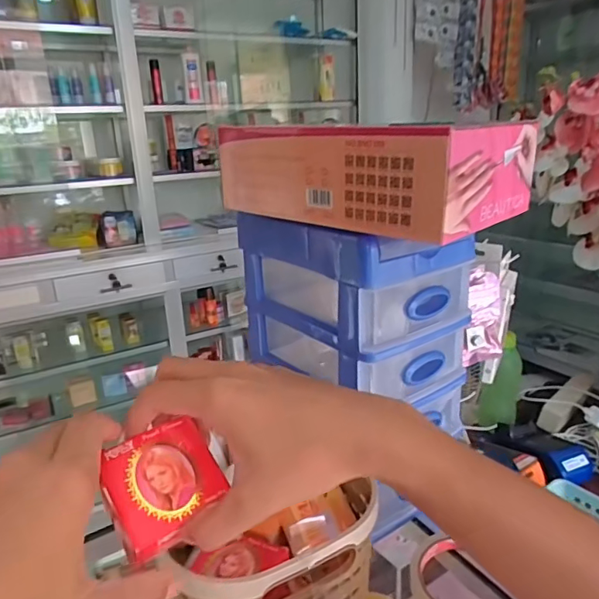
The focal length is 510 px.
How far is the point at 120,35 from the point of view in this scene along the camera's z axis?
152.7cm

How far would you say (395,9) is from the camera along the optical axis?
2.050m

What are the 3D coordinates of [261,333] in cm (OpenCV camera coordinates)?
(-3.6, 3.3, 49.0)

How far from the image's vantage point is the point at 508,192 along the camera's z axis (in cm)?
35.9

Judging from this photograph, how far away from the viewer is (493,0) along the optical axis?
2233 millimetres

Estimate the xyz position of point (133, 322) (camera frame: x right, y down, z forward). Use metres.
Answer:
(-0.564, 0.078, 1.723)

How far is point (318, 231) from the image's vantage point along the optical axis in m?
0.384

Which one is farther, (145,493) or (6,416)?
(6,416)

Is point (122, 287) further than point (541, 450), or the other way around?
point (122, 287)

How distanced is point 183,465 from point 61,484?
89 mm

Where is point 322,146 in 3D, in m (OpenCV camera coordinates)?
(0.016, -0.104, 0.344)

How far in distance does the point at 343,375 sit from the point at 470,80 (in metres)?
2.333

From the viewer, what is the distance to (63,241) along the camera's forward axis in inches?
66.54

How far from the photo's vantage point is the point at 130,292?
5.236 feet

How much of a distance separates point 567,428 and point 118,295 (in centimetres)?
126.9

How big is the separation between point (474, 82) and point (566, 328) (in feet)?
4.299

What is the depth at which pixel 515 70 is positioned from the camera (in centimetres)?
240.9

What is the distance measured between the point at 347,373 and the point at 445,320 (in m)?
0.101

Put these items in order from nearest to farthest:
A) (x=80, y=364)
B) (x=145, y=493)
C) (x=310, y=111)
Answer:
1. (x=145, y=493)
2. (x=80, y=364)
3. (x=310, y=111)

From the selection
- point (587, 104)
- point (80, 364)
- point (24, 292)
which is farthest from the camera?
point (80, 364)

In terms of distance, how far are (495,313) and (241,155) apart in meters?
0.321

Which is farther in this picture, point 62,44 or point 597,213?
point 62,44

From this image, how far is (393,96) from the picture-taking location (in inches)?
87.59
